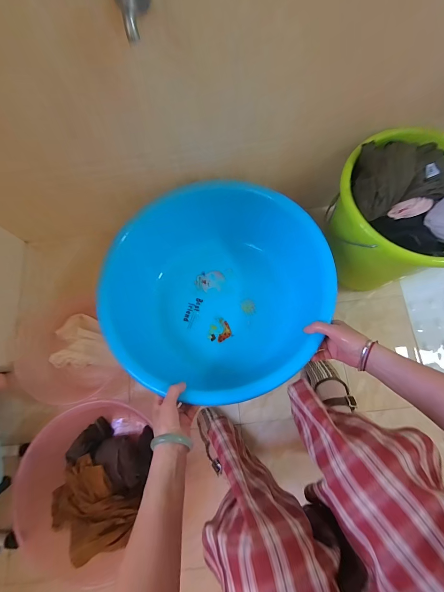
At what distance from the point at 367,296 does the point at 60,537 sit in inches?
42.98

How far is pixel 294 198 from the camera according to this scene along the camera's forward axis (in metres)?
0.895

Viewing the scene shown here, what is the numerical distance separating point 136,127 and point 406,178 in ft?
1.764

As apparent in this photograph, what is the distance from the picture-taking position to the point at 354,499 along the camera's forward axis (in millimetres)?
264

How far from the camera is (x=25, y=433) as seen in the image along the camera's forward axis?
75.3 cm

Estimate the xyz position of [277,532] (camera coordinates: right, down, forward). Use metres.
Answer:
(0.053, 0.229, 0.261)

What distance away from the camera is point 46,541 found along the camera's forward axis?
73.0 cm

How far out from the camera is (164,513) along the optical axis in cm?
35.4

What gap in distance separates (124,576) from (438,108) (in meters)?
0.944

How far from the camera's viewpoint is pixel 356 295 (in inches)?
30.77

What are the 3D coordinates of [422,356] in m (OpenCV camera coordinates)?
(0.550, 0.166, 0.742)

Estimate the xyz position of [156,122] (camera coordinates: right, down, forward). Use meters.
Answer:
(-0.130, -0.343, 0.534)

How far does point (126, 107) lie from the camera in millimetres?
504

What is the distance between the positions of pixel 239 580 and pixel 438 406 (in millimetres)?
317

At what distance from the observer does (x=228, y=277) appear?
740 millimetres

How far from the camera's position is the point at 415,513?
0.797 feet

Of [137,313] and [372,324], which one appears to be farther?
[372,324]

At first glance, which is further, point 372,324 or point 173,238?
point 372,324

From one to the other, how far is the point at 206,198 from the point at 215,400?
0.484m

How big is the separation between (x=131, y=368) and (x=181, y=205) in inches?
16.14
